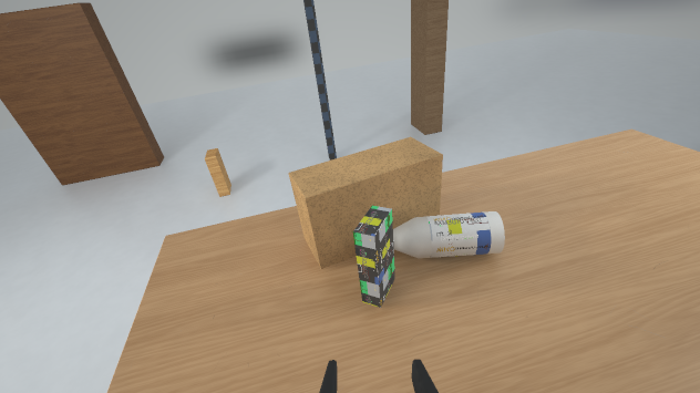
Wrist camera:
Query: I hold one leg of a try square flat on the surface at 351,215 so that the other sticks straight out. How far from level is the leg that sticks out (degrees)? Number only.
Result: 0
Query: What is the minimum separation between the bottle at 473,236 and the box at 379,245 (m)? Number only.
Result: 0.021
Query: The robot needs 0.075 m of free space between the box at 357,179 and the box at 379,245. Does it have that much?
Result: no
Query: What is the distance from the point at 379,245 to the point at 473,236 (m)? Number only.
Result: 0.129
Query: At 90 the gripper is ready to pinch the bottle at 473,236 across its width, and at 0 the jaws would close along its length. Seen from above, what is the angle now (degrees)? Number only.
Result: 2
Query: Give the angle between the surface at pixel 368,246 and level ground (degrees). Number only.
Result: 90
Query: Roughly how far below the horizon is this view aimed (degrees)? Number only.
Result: 32
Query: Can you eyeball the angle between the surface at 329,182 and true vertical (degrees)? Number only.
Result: 90
